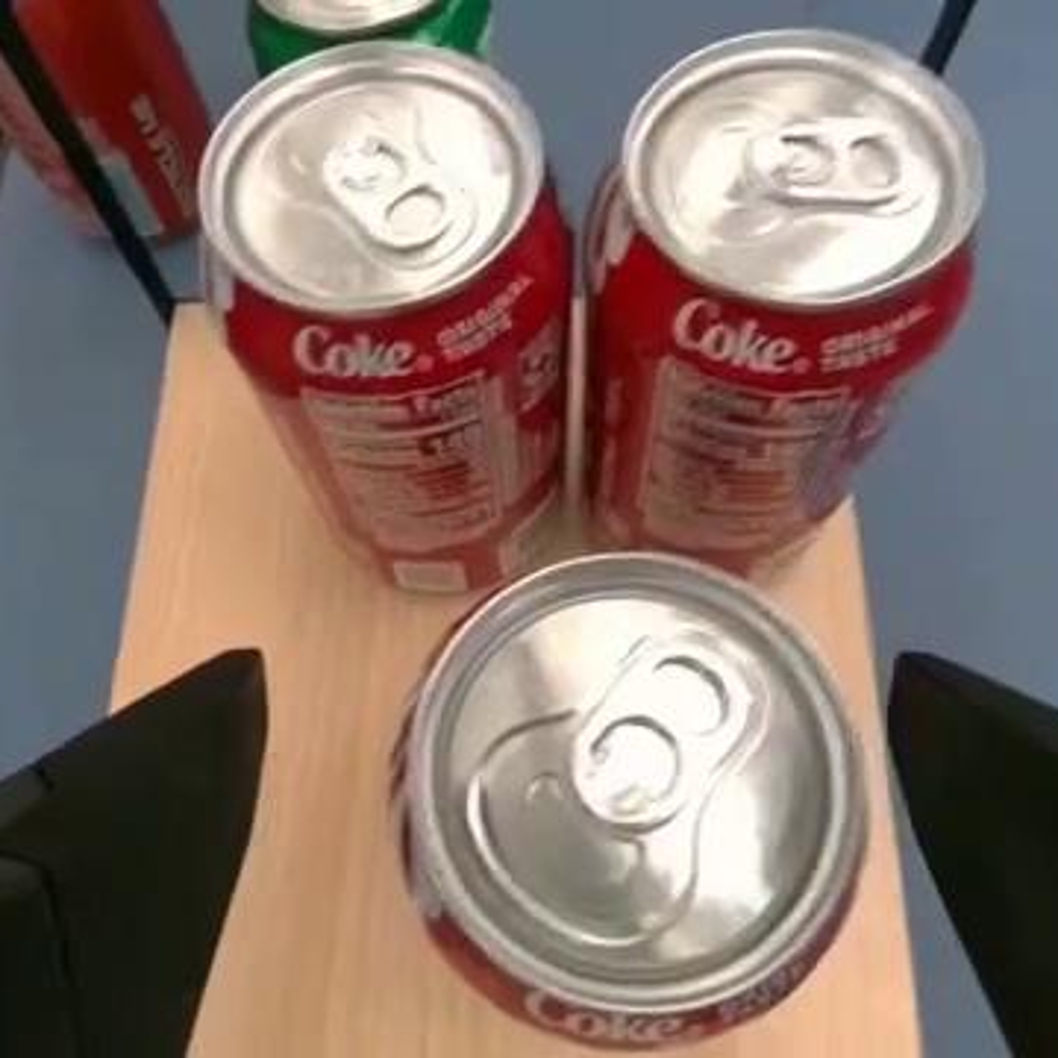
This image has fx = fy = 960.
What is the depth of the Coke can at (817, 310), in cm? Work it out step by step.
Real size ≈ 5.8 cm
Edge pixels: (586, 255), (943, 340)
Size in the image = sqrt((943 - 586)^2 + (340 - 255)^2) = 367 px
Distance = focal length * real size / size in the image = 960 * 5.8 / 367 = 15.2 cm
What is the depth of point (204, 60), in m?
0.381
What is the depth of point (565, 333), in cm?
17.2
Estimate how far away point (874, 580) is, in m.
0.289
